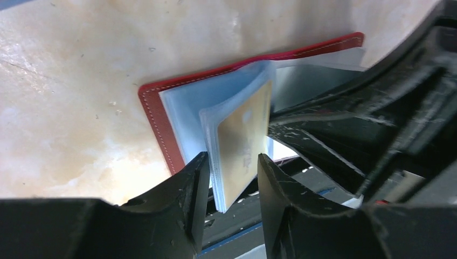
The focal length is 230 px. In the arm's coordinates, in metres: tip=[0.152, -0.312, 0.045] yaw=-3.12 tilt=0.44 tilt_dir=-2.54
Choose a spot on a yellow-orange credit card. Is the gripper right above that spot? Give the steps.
Yellow-orange credit card: at (243, 140)
Going straight down, the gripper lands at: (232, 159)
Gap right in the picture ~ 0.010 m
Gap up in the picture ~ 0.009 m
Picture right, in the arm's axes = (cos(yaw), sin(yaw)) = (cos(-3.12), sin(-3.12)) = (-1.000, -0.022)
Picture up, in the arm's axes = (-sin(yaw), cos(yaw)) = (0.022, -1.000)
Move = gap right * picture right + gap up * picture up = 0.010 * (-1.000, -0.022) + 0.009 * (0.022, -1.000) = (-0.010, -0.009) m
New position = tip + move = (0.152, -0.312) + (-0.010, -0.009) = (0.142, -0.321) m
Distance to move = sqrt((-0.010)**2 + (-0.009)**2) = 0.013 m
Lined up (within 0.02 m)? 0.013 < 0.02, so yes
